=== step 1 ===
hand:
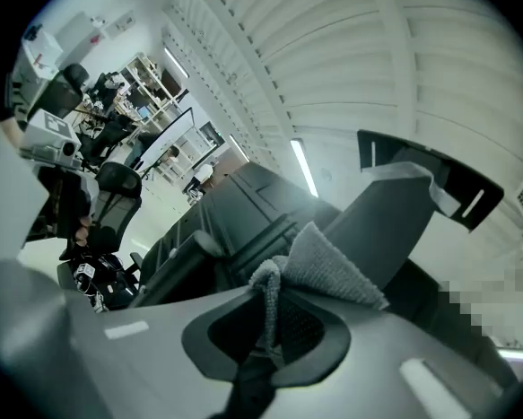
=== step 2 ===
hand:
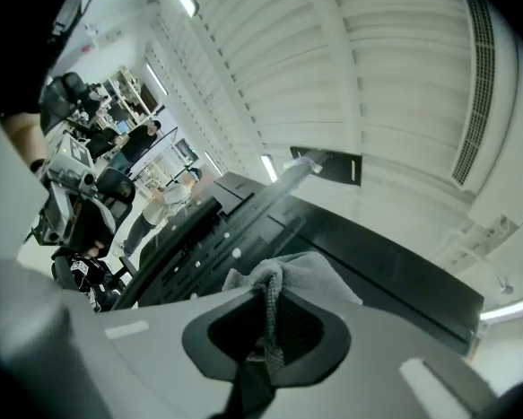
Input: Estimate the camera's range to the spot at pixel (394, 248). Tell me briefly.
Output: 214 millimetres, roughly.
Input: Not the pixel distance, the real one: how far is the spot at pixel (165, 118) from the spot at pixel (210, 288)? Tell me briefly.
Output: Estimated: 5924 millimetres.
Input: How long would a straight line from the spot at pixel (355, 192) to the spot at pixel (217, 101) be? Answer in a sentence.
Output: I'd say 3105 millimetres.
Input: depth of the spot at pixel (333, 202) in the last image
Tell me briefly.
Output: 2015 millimetres or so.
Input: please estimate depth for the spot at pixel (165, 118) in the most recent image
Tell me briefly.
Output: About 3806 millimetres.
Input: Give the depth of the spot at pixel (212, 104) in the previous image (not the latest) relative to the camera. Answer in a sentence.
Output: I'd say 3748 millimetres.
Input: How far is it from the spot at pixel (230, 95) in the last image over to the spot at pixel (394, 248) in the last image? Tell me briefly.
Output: Approximately 2600 millimetres.
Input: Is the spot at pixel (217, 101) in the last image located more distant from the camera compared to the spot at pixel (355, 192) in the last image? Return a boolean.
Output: true
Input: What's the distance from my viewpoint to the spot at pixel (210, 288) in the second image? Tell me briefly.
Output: 225 millimetres.
